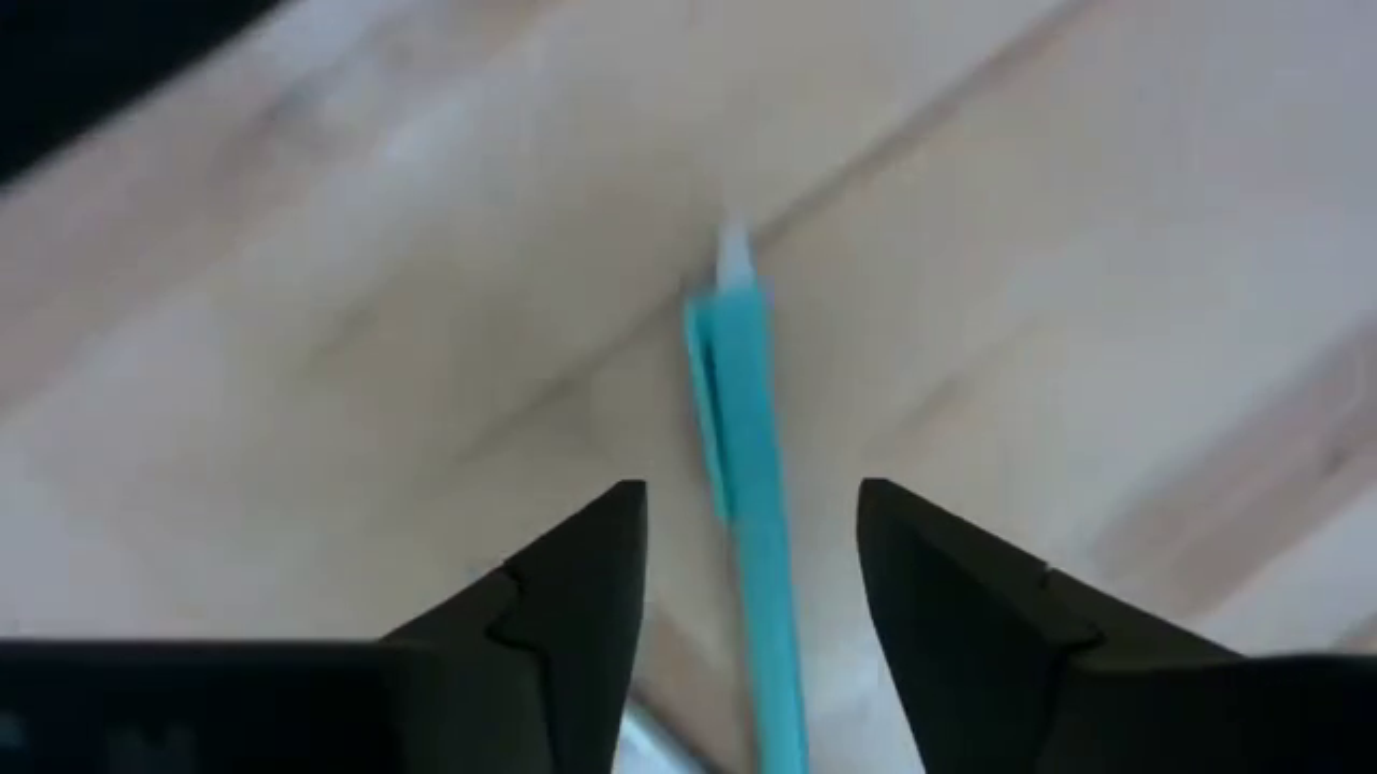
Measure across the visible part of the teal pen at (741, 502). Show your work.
Actual size ≈ 1.2 cm
Endpoints: (715, 505), (783, 498)
Size in pixels = √((783 − 715)² + (505 − 498)²) = 68 px
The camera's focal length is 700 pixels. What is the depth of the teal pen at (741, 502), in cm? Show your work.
Depth = focal length × actual size ÷ size in pixels = 700 × 1.2 ÷ 68 = 12.4 cm
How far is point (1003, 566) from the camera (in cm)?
7.5
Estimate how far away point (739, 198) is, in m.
0.107
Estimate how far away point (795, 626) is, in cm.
13.1
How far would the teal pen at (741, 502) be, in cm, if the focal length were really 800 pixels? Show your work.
Depth = focal length × actual size ÷ size in pixels = 800 × 1.2 ÷ 68 = 14.1 cm
